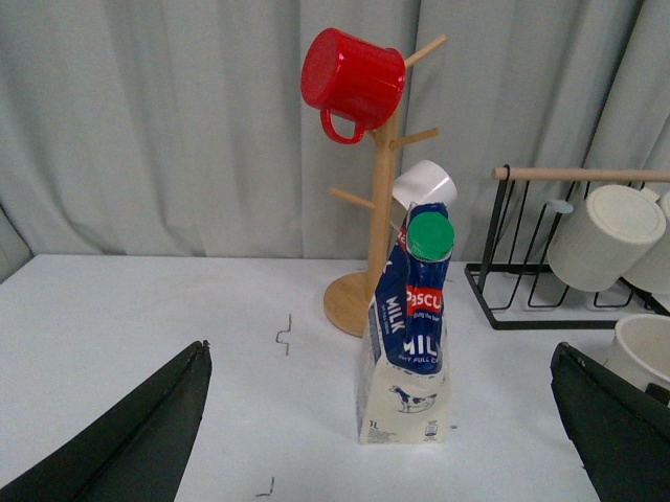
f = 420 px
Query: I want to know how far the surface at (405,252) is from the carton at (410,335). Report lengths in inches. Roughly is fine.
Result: 2 inches
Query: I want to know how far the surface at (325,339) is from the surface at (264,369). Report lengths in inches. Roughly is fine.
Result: 3 inches
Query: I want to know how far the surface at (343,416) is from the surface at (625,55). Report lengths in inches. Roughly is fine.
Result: 20 inches
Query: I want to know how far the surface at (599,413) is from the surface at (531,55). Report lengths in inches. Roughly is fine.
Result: 19 inches
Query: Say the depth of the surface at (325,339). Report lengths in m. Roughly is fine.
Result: I'd estimate 0.48 meters.
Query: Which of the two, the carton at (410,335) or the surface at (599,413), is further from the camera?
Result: The carton at (410,335) is further.
